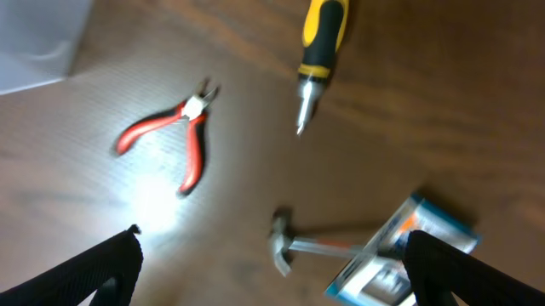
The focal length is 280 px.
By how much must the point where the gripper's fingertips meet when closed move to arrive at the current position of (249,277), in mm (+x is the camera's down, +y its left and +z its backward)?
(105, 22, -211)

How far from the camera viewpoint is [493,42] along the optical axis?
0.224 meters

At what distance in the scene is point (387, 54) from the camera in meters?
0.229

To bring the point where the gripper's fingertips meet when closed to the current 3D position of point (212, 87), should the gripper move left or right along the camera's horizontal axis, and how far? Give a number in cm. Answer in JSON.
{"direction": "left", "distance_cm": 5.0}

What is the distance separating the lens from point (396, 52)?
0.749ft

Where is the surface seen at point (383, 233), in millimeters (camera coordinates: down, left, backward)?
(81, -113, -274)

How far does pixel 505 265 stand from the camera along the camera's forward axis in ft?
0.966

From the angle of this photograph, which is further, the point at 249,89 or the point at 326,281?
the point at 326,281

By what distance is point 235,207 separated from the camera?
27.8 centimetres

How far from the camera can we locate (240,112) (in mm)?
247

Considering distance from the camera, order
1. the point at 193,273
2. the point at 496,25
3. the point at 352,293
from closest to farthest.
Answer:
1. the point at 496,25
2. the point at 352,293
3. the point at 193,273

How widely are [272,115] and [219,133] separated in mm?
51

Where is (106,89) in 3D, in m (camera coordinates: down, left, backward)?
(-0.055, 0.144, -0.242)

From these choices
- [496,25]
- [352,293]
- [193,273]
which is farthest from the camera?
[193,273]

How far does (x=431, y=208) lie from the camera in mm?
254

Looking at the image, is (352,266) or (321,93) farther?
(352,266)

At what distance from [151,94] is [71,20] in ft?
0.272

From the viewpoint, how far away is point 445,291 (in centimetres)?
7.5

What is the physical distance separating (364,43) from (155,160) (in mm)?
214

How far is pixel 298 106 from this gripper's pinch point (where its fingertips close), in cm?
16.9

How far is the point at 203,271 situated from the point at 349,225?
167mm

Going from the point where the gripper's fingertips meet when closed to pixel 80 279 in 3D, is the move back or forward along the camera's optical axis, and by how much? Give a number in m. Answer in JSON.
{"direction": "back", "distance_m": 0.027}

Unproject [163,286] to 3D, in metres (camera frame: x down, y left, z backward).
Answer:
(0.153, 0.121, -0.312)

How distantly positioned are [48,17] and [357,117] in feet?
0.888

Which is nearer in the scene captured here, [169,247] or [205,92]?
[205,92]

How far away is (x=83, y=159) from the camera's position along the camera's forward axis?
26.4 centimetres

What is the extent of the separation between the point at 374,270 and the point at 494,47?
22.5cm
